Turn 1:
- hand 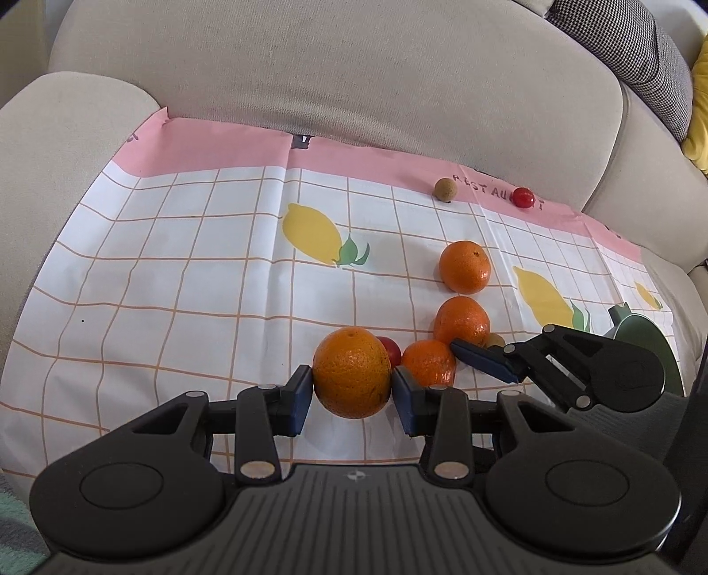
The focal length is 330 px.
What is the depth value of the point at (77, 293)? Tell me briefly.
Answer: 20.0 cm, roughly.
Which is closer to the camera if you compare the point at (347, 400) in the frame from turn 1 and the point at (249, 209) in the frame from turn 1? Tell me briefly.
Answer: The point at (347, 400) in the frame from turn 1.
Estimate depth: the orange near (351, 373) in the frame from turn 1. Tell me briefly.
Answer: About 13.3 cm.
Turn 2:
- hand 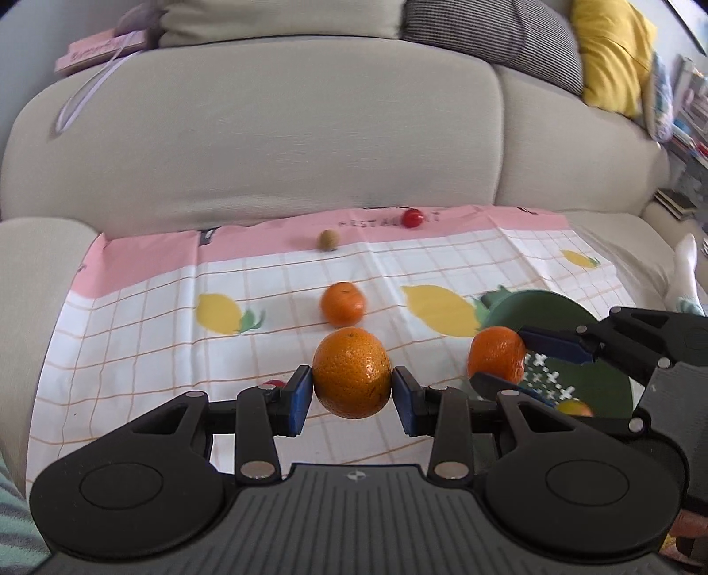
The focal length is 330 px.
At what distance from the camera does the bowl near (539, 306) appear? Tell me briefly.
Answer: That's 30.4 cm.
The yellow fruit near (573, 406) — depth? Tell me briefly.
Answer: Close to 25.6 cm.
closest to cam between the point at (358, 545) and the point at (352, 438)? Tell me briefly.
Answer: That's the point at (358, 545).
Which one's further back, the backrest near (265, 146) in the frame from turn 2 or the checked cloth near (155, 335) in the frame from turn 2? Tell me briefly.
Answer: Looks like the backrest.
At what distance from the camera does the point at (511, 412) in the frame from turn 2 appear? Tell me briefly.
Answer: I'd estimate 8.2 cm.
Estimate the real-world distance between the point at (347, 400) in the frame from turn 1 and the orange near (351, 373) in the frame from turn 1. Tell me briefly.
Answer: My estimate is 1.2 cm.
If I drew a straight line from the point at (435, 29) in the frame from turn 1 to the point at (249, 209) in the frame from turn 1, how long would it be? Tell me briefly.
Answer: It's about 33.5 cm.
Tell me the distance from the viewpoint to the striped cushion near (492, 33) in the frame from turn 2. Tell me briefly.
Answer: Around 44.3 cm.
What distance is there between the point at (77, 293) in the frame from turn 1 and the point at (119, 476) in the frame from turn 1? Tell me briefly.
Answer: 23.8 cm or so.
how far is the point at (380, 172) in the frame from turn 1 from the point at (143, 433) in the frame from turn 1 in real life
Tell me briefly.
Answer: roughly 34.1 cm
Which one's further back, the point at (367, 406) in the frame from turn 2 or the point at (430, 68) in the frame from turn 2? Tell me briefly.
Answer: That's the point at (430, 68) in the frame from turn 2.
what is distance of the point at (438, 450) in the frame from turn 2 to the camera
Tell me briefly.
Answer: 6.8 cm.
